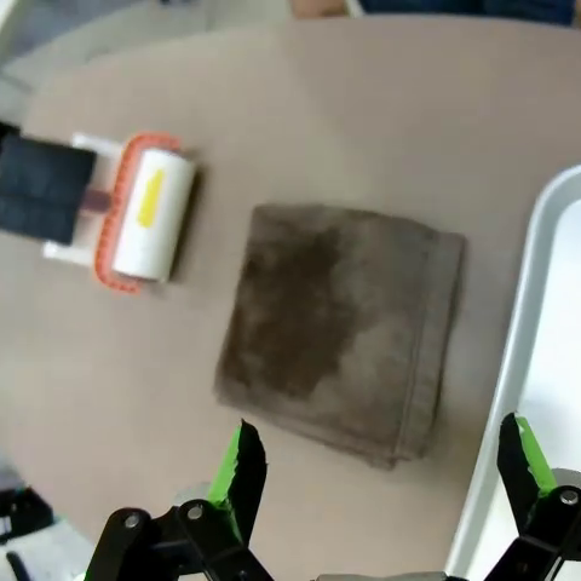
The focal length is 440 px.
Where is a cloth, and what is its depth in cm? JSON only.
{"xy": [333, 327], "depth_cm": 32.2}
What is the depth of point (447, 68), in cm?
29.8
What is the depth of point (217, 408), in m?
0.390
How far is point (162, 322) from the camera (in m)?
0.436
